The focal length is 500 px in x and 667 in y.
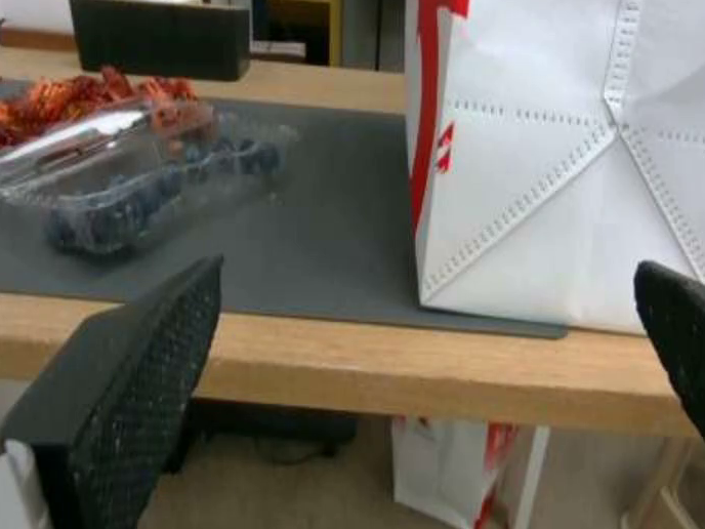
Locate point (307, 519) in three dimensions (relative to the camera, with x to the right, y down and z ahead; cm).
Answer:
(-9.9, 42.9, 113.9)

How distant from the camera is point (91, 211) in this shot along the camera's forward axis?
310 millimetres

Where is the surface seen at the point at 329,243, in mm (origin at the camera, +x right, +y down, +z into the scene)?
(-17, -12, 372)

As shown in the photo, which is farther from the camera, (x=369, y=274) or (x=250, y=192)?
(x=250, y=192)

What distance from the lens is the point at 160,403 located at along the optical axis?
9.1 cm

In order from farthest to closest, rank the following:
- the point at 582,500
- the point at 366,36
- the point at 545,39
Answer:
the point at 366,36
the point at 582,500
the point at 545,39

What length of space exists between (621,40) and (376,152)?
309 millimetres

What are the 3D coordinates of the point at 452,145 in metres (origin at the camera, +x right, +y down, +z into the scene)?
(0.055, -0.050, 0.272)

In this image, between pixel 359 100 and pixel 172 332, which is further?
pixel 359 100

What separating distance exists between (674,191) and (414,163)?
0.16 meters

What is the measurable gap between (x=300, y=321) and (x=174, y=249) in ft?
0.38

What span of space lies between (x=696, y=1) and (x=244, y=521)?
1120 mm

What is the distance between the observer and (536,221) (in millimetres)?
282

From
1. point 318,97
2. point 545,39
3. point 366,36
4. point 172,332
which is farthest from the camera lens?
point 366,36

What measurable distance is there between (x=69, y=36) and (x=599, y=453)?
137.3 cm

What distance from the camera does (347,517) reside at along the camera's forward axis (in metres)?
1.14

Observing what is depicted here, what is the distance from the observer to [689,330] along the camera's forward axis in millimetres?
96

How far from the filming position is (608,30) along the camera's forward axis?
246mm

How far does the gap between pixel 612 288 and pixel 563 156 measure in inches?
2.84

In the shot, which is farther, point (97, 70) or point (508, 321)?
point (97, 70)

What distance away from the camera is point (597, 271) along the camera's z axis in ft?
0.94

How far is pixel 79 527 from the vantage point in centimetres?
7.1

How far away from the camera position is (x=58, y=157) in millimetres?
399
